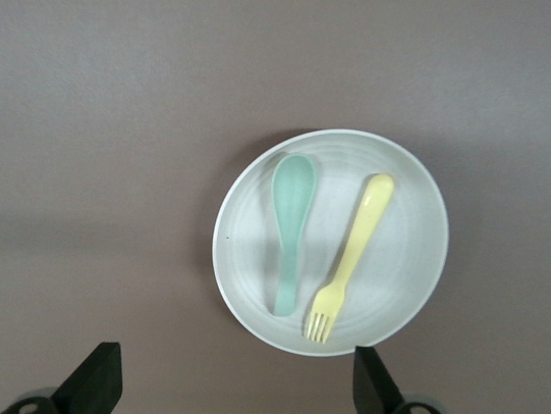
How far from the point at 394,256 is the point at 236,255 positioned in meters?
0.14

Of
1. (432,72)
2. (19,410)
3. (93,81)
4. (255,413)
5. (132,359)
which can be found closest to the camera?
(19,410)

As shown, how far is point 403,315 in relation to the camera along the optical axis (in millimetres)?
355

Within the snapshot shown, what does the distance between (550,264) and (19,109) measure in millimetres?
489

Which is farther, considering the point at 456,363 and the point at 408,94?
the point at 456,363

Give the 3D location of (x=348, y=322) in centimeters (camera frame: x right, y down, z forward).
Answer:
(6.8, 10.8, 36.8)

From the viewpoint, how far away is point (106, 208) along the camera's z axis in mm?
323

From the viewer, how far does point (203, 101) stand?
0.31 meters

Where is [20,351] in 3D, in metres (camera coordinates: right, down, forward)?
(-0.230, 0.130, 0.342)

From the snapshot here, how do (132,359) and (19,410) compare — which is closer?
(19,410)

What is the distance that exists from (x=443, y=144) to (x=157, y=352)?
317 millimetres

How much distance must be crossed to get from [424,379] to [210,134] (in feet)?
1.05

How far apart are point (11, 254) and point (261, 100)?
0.24 meters

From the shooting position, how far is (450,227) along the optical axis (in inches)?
14.36

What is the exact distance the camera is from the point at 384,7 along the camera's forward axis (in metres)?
0.31

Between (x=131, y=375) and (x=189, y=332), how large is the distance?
70mm

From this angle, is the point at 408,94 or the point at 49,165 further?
the point at 408,94

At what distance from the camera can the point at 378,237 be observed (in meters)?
0.36

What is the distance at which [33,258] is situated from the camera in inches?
12.79

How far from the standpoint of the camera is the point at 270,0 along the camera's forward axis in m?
0.30

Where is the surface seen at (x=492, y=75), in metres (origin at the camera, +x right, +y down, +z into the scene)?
(0.181, -0.109, 0.336)

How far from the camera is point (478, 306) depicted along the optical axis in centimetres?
38.7

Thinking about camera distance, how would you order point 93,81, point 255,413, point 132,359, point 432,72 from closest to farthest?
point 93,81 → point 432,72 → point 132,359 → point 255,413
